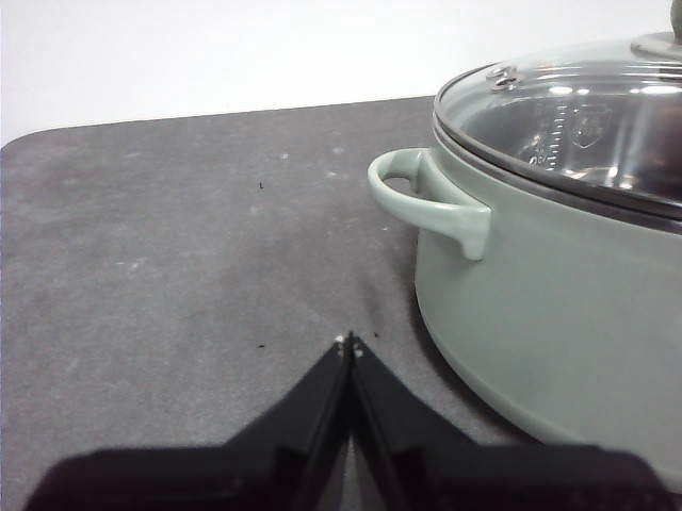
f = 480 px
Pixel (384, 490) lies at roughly 0.081 m from the camera.
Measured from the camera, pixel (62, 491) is 0.052 m away.
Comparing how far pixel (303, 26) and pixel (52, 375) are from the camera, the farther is pixel (303, 26).
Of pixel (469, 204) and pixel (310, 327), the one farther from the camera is pixel (310, 327).
